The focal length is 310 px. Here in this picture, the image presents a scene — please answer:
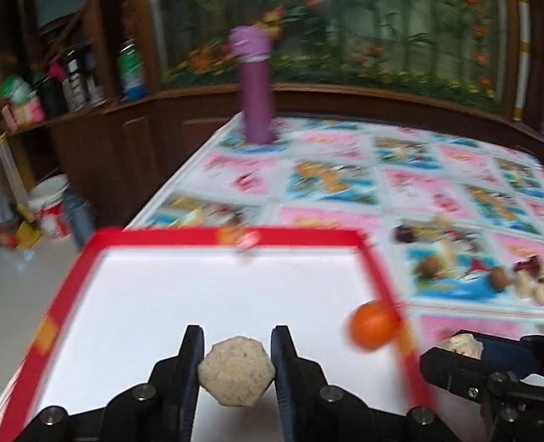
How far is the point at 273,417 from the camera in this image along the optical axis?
156mm

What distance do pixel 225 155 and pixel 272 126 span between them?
114 millimetres

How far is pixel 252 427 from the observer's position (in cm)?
14.9

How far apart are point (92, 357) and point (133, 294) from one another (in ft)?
0.225

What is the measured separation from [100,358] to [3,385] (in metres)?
1.220

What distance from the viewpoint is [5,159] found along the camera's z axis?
134.4cm

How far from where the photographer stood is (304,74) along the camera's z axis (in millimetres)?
1283

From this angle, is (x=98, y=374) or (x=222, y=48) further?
(x=222, y=48)

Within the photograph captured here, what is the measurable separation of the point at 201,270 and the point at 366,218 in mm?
202

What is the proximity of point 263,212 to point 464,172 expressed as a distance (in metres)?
0.402

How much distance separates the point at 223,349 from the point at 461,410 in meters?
0.187

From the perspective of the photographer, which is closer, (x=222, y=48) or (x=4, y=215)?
(x=222, y=48)

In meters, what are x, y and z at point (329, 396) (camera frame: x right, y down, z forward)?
(0.017, 0.046, 0.071)

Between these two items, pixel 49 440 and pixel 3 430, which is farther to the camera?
pixel 3 430

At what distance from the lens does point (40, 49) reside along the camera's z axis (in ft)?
4.463

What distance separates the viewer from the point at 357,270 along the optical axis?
273 millimetres

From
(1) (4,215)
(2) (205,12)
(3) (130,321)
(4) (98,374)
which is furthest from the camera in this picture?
(1) (4,215)

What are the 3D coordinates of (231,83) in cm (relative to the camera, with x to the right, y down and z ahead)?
(-16.7, -63.5, 129.8)

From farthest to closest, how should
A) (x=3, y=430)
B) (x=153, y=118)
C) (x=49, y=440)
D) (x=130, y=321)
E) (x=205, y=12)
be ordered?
(x=153, y=118) > (x=205, y=12) > (x=130, y=321) > (x=3, y=430) > (x=49, y=440)

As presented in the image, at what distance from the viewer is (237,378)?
0.296ft

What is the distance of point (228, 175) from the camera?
45.0 centimetres

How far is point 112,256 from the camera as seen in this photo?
27.5 centimetres

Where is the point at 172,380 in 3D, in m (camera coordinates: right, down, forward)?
(-0.028, 0.045, 0.076)
